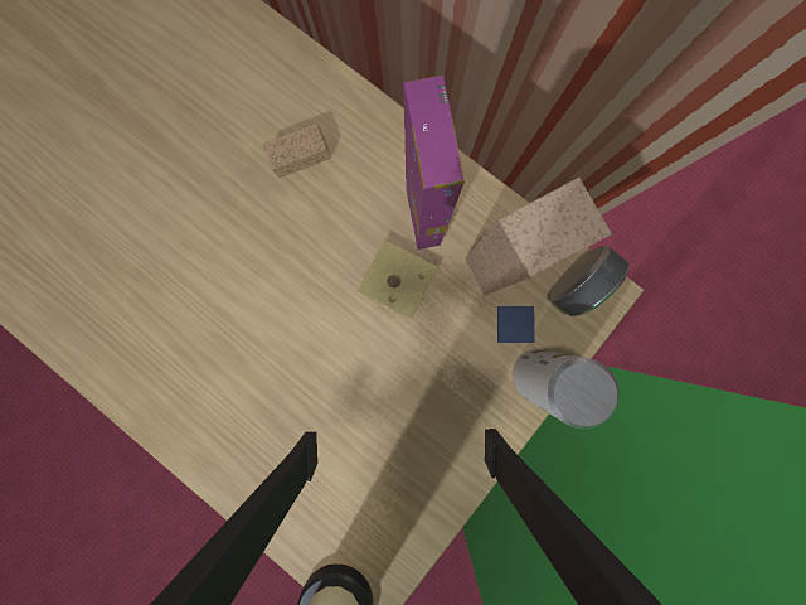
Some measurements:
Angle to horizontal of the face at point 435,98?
roughly 0°
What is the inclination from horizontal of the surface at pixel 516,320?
roughly 0°
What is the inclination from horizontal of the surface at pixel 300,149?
roughly 0°
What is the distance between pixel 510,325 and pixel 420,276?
roughly 0.131 metres
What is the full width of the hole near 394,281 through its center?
roughly 0.017 metres
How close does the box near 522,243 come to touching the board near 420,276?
roughly 0.037 metres
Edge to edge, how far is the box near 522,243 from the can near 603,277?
roughly 0.030 metres
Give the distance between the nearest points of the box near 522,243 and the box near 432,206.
roughly 0.037 metres
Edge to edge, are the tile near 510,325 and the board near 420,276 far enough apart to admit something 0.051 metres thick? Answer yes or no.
yes
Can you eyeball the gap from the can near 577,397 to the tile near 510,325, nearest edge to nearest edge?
roughly 0.009 metres
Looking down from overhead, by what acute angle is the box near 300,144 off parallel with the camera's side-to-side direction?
roughly 21°
